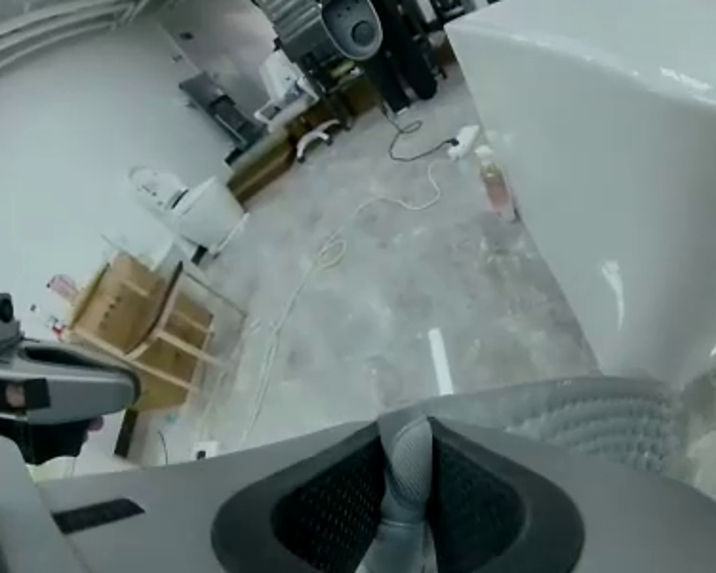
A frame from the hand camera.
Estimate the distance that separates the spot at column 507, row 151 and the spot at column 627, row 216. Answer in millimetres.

451 mm

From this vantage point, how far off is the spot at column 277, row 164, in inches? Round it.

106 in

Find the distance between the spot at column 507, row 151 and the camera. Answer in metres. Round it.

0.56 m

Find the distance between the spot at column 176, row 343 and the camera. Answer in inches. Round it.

50 in

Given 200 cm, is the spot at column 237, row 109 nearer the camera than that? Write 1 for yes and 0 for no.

0

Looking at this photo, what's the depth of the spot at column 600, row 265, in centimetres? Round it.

30 cm

